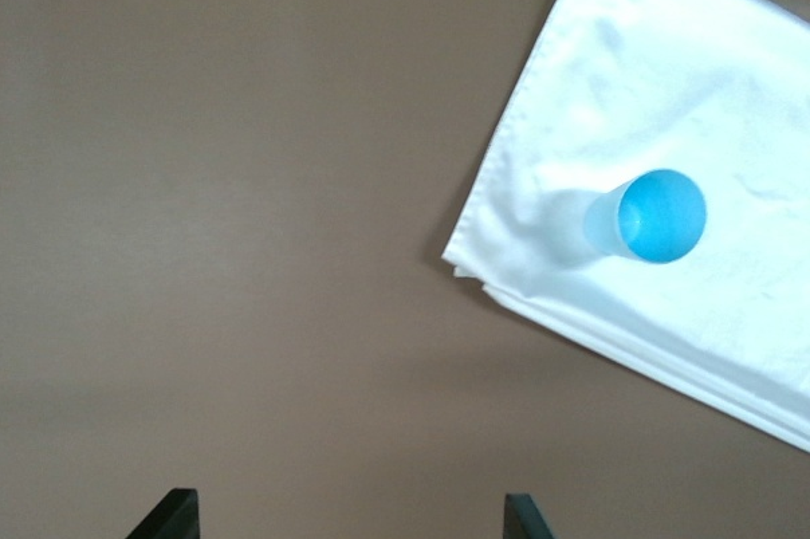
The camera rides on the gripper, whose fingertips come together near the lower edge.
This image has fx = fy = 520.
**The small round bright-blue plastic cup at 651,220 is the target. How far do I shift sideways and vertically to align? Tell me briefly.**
About 25.4 centimeters to the right and 12.7 centimeters up.

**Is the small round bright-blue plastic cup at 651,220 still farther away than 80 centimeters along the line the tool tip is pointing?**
no

